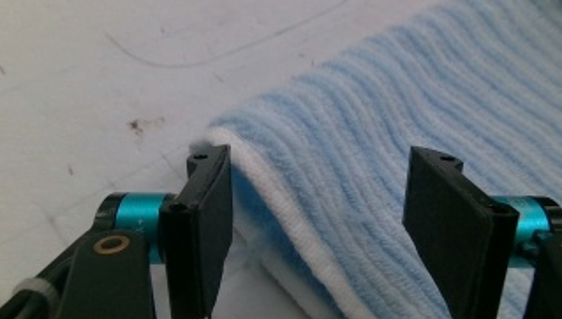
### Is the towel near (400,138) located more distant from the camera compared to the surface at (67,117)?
yes

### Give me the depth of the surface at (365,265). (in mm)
121 mm

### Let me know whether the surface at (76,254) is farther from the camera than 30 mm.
yes

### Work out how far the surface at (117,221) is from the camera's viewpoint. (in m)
0.073 m

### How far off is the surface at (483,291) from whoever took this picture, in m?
0.072 m

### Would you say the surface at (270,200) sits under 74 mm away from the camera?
no

